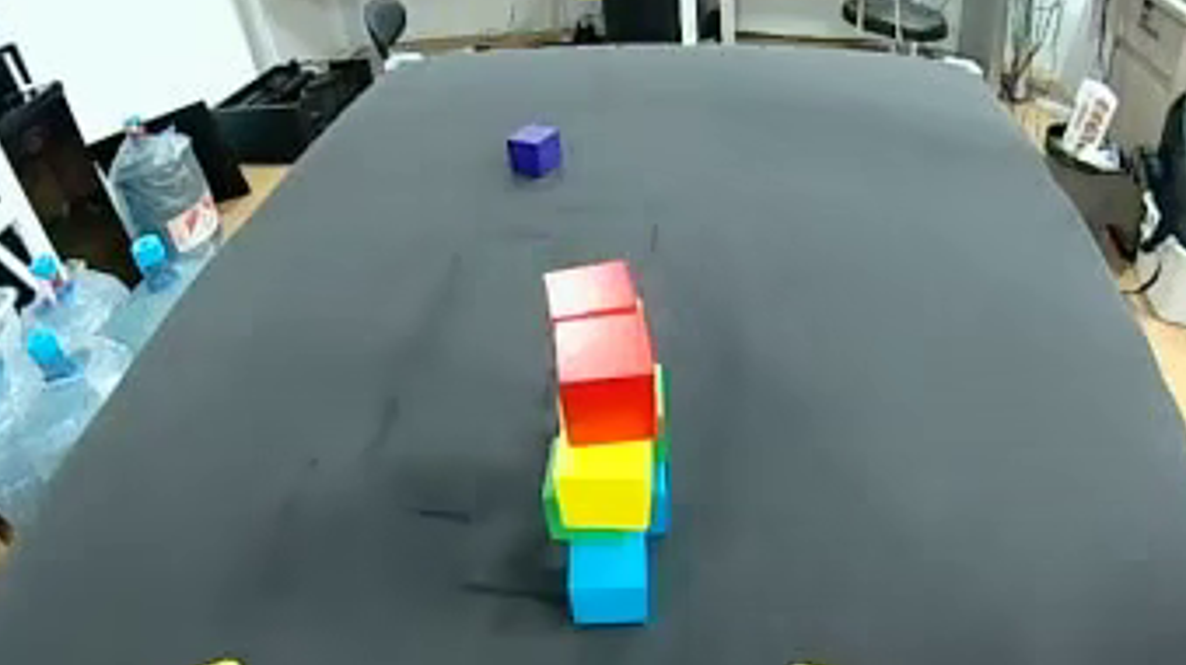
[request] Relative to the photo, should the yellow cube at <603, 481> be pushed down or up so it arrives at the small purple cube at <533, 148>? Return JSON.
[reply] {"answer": "up"}
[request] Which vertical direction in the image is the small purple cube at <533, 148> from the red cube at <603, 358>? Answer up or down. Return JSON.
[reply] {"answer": "up"}
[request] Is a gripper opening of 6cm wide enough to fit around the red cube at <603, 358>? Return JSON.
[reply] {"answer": true}
